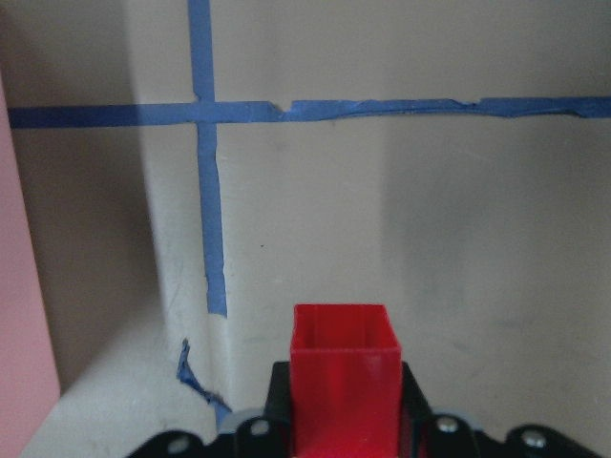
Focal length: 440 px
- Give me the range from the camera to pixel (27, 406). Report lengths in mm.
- 211mm
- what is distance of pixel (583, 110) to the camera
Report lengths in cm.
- 20.9cm
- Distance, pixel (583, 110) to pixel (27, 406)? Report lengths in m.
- 0.303m
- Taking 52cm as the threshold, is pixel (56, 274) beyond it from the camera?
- No
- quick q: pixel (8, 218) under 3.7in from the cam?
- No
